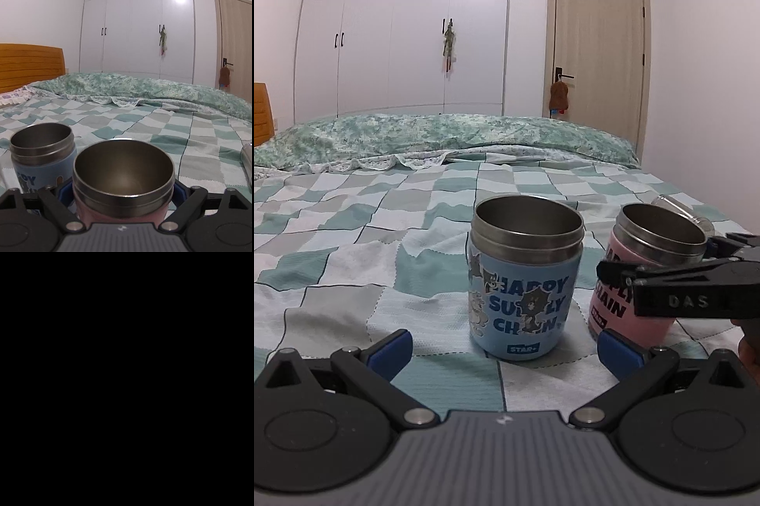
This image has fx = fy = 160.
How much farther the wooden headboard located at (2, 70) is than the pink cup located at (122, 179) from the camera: 104 cm.
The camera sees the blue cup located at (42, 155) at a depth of 14 cm.
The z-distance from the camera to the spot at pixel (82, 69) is 250 cm.
